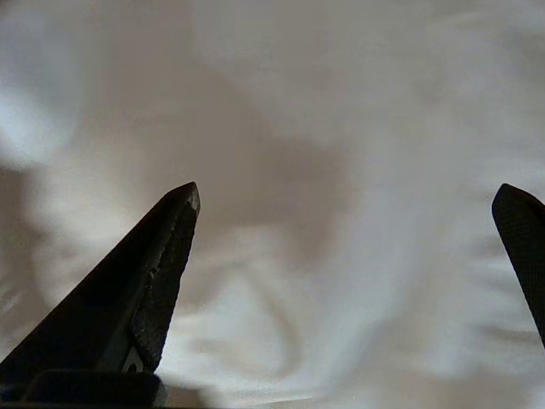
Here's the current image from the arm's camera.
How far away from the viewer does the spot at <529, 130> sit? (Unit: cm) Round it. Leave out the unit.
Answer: 30
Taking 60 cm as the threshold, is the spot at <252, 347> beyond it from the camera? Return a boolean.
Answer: false
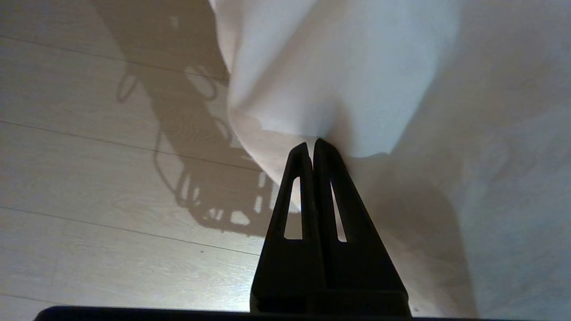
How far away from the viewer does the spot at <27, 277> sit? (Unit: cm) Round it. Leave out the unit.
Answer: 71
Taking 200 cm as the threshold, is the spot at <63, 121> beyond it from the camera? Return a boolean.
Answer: false
